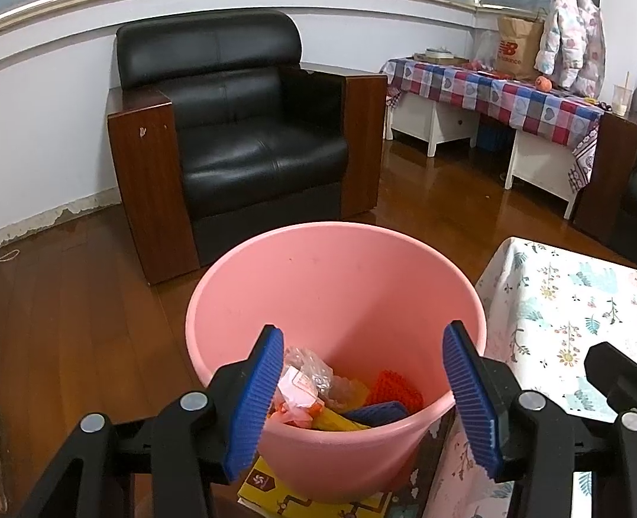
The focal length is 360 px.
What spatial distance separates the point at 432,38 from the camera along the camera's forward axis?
1.973 metres

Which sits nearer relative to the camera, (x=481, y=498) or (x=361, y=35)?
(x=481, y=498)

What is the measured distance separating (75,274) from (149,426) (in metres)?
1.353

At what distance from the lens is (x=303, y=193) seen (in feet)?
3.948

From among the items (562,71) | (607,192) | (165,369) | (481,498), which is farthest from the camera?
(562,71)

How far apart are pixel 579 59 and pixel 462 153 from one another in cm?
95.4

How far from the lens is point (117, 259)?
119.8 centimetres

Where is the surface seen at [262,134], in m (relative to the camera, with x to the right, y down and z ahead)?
(-0.197, -0.422, 1.189)

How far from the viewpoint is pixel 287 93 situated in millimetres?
1370

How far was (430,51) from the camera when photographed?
1919 millimetres

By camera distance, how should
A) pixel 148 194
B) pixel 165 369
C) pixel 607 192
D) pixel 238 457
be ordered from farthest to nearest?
pixel 607 192 → pixel 148 194 → pixel 165 369 → pixel 238 457

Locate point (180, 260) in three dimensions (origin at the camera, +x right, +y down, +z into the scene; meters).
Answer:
(-0.432, 0.010, 1.080)

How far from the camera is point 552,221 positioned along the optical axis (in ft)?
4.518

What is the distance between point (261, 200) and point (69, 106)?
1.029m

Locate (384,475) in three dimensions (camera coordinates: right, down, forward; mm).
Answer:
(54, 198, 287)

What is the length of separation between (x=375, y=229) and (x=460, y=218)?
119.3 cm

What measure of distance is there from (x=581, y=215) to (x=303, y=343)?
1.439m

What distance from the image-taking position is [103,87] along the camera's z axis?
1.253 meters

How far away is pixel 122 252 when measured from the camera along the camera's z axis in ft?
4.035

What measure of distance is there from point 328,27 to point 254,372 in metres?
1.967

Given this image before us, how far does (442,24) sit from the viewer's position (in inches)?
76.32

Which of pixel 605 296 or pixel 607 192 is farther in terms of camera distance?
pixel 607 192

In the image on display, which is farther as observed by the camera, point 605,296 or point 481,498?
point 605,296
